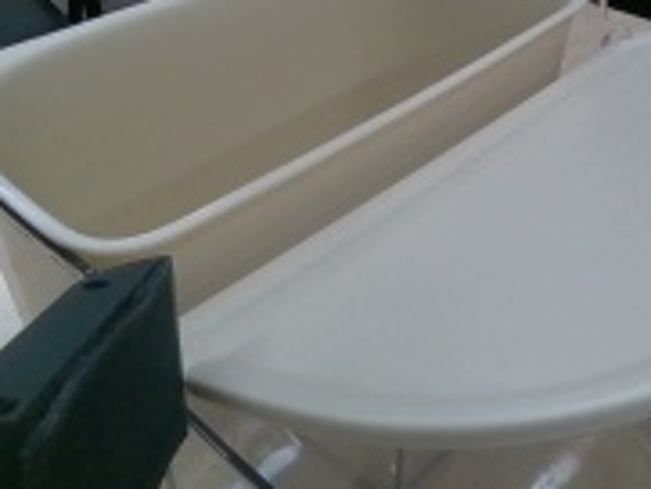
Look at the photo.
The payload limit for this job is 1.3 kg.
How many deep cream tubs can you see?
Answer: I can see one deep cream tub.
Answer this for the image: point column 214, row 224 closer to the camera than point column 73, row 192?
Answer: yes
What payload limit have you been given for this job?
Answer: The payload limit for this job is 1.3 kg.
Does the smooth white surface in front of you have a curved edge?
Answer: Yes, the white surface has a curved edge.
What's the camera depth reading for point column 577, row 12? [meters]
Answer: 0.199 meters
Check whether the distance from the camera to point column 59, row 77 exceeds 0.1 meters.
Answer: yes
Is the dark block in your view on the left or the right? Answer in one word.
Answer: Left
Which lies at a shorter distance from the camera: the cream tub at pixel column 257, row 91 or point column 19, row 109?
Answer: point column 19, row 109
